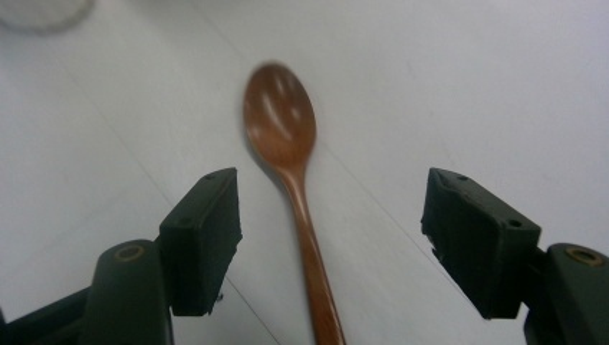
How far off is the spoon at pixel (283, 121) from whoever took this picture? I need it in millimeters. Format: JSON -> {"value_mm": 180}
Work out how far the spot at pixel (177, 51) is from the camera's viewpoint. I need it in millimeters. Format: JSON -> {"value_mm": 204}
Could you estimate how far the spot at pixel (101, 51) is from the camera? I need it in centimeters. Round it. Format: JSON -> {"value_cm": 20}
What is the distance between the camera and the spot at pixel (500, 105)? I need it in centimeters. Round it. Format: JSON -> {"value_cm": 21}
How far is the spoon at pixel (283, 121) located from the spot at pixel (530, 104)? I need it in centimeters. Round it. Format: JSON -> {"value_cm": 17}
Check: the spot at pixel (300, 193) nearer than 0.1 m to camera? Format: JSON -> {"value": false}
